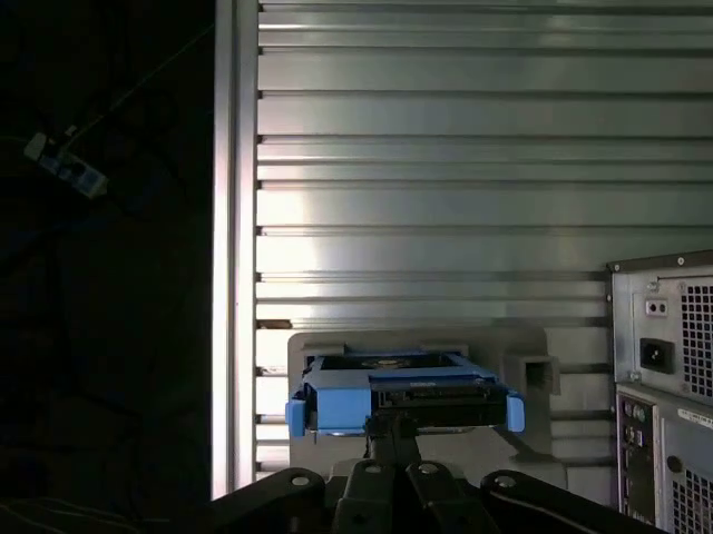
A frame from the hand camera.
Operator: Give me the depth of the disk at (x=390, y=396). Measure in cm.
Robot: 21.7 centimeters
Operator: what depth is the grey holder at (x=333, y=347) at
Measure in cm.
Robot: 34.4 centimeters
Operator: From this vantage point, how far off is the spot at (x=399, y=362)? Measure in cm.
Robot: 31.0 centimeters
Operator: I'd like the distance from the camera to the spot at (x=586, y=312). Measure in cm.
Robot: 37.6 centimeters
